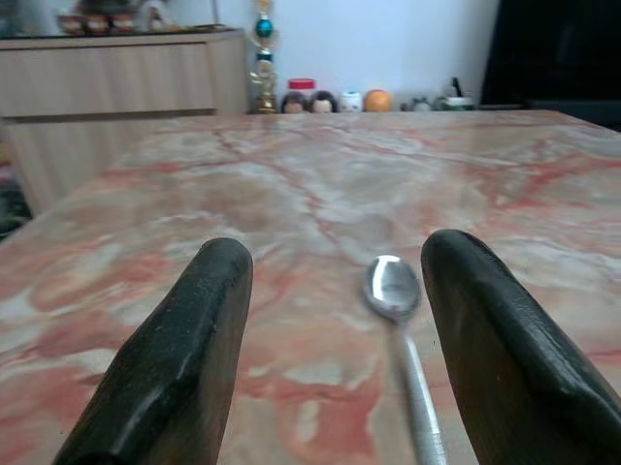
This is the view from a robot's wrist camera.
Between the point at column 61, row 151 and the point at column 457, row 284, the lens is nearest to the point at column 457, row 284.
The segment joining the point at column 51, row 263 and the point at column 61, row 151 has a length of 84.1 cm.
In camera coordinates, the point at column 51, row 263 has a depth of 34.8 cm.
Ranking the point at column 242, row 443 and the point at column 549, row 281 by depth, the farther comes out as the point at column 549, row 281.
Comparing the point at column 331, row 241 and the point at column 136, row 310, the smaller distance from the camera belongs to the point at column 136, row 310.
The direct distance between the point at column 136, row 310 and the point at column 331, row 241 works out to 17.4 cm.
The straight-line distance between the point at column 549, row 281 and the point at column 457, row 284 is 26.9 cm.
